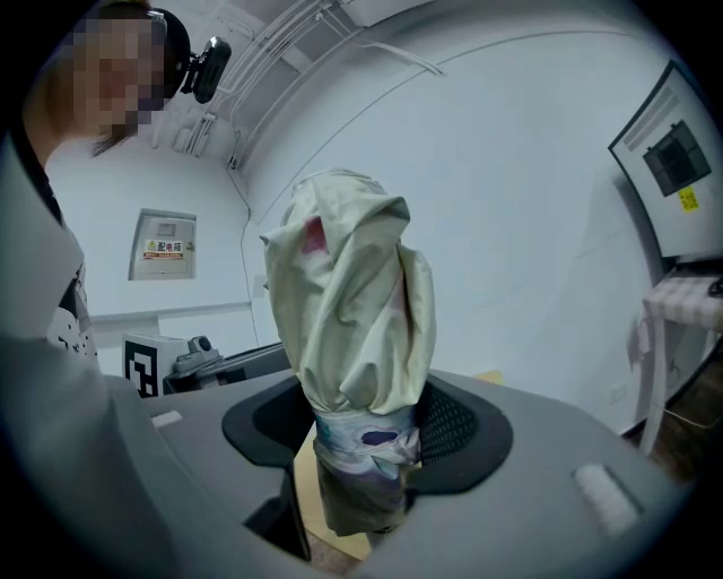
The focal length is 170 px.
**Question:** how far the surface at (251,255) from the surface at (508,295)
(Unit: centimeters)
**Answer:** 161.3 centimeters

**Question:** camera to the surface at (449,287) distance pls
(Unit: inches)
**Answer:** Close to 22.9 inches.

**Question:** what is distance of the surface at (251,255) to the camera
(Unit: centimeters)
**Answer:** Estimated at 122.4 centimeters.

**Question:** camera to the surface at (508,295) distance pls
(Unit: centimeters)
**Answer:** Depth: 47.1 centimeters.

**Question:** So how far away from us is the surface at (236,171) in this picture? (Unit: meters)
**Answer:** Roughly 1.371 meters.

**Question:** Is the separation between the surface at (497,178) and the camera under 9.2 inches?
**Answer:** No

